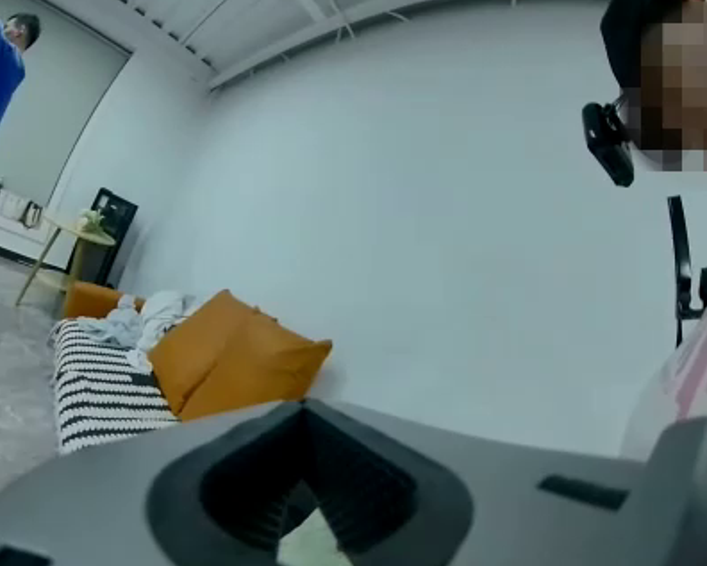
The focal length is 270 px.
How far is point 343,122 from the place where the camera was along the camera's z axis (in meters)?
1.189

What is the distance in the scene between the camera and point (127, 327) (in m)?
0.914

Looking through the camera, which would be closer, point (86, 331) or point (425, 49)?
point (86, 331)

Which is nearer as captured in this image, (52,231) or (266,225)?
(266,225)

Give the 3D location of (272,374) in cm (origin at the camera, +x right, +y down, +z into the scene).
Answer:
(-22.4, 26.3, 72.1)

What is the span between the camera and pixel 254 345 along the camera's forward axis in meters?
0.780

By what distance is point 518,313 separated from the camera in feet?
2.194

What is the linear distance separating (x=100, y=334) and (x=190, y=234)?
987 mm

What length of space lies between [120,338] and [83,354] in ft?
0.677

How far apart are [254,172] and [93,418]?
142.4 cm

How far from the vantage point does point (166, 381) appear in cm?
78.8

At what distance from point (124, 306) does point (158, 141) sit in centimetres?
203.1

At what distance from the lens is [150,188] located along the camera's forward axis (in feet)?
6.889

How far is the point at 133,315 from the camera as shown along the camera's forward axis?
3.225ft

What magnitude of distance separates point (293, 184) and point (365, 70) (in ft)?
2.518

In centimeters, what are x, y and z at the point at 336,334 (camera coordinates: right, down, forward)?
(-5.4, 17.3, 89.3)

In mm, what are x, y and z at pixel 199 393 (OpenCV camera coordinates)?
(-487, 370, 747)

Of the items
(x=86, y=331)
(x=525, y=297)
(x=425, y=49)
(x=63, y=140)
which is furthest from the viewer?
(x=63, y=140)

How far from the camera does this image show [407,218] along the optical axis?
89.3 cm

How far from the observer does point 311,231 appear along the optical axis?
1.079 m

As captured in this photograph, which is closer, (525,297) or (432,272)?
(525,297)

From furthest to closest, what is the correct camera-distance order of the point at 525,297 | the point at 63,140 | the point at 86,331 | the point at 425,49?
1. the point at 63,140
2. the point at 425,49
3. the point at 86,331
4. the point at 525,297

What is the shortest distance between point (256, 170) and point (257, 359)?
3.821 ft
